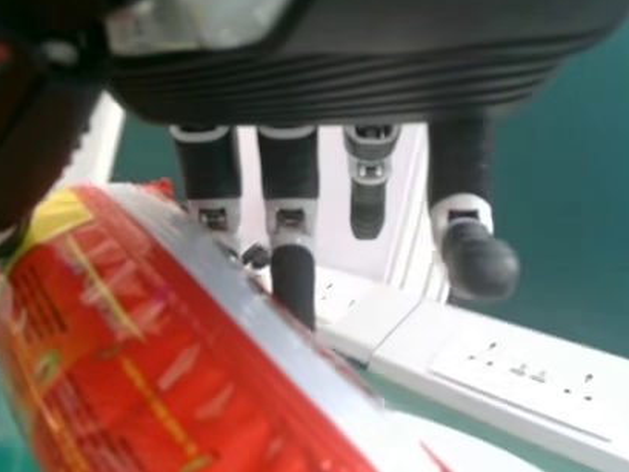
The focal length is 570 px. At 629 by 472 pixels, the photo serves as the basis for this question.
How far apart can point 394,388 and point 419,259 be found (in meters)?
0.208

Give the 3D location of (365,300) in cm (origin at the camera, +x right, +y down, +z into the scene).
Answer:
(6.6, 8.4, 73.9)

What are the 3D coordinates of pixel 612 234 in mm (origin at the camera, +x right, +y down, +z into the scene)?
(317, -4, 564)

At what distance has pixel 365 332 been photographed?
685mm

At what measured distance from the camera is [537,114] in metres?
0.663

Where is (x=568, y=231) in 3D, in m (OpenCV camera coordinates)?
(0.282, -0.007, 0.603)

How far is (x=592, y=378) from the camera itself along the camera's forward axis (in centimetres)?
50.9

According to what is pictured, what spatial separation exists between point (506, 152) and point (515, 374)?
0.917 feet

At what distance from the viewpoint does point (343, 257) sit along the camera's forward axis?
0.855 m

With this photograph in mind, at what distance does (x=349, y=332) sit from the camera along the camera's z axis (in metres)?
0.693

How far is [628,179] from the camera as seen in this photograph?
1.849ft

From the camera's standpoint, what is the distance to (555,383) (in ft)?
1.711

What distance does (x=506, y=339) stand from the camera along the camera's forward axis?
0.593m

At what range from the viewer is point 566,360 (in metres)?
0.540
